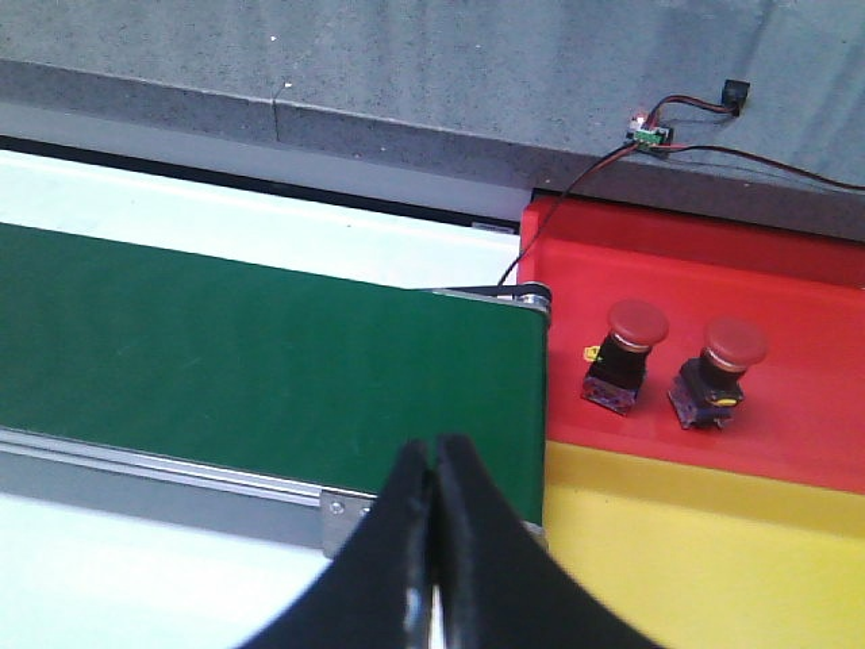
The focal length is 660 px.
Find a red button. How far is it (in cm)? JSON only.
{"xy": [638, 321], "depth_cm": 41.8}
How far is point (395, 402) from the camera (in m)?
0.369
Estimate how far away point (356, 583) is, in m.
0.071
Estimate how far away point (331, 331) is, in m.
0.401
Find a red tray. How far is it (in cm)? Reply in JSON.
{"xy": [602, 253], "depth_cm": 58.3}
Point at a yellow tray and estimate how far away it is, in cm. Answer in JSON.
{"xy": [710, 557], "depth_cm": 39.1}
